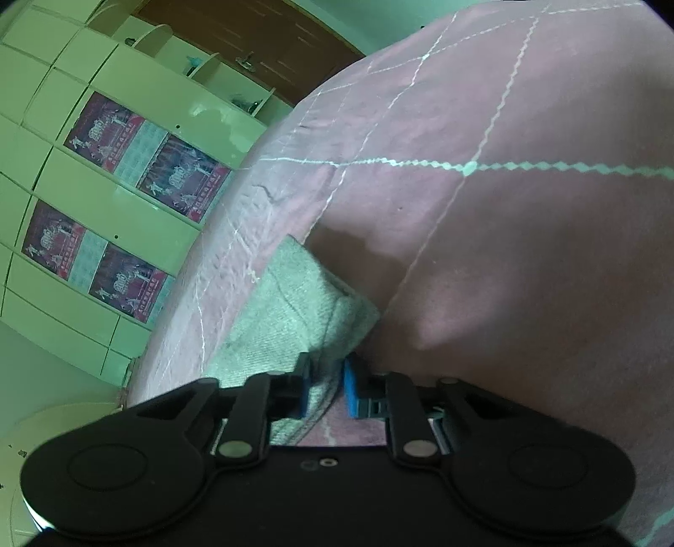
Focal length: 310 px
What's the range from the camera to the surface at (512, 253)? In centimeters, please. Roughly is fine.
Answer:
The depth is 11 cm.
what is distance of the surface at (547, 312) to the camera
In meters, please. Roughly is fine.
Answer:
Somewhere near 0.09 m.
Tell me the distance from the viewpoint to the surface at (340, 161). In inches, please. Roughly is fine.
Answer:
Around 11 in.
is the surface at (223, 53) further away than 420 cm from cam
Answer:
Nope.
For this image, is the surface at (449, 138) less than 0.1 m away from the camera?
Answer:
Nope.
